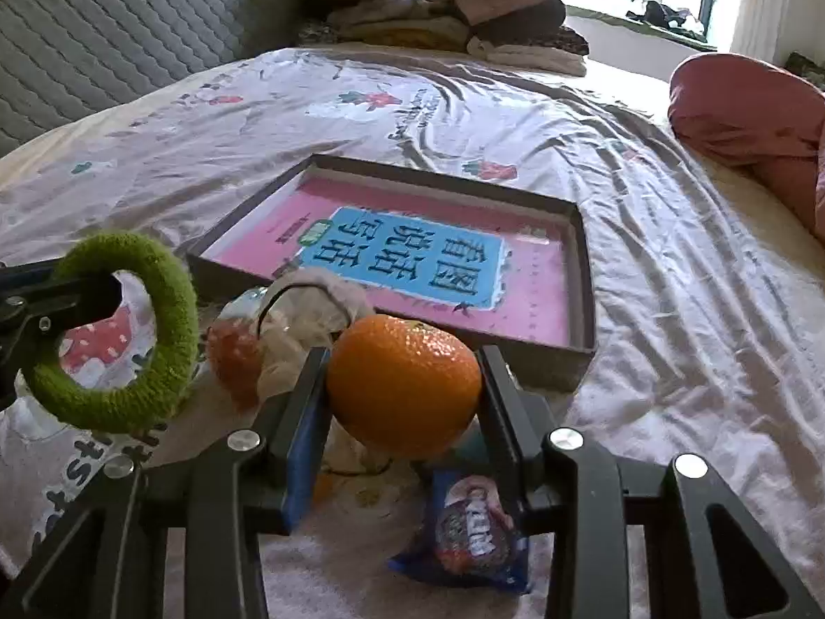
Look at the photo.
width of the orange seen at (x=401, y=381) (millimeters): 37
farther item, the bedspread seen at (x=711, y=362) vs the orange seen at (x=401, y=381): bedspread
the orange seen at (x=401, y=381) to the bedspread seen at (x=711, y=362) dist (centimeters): 30
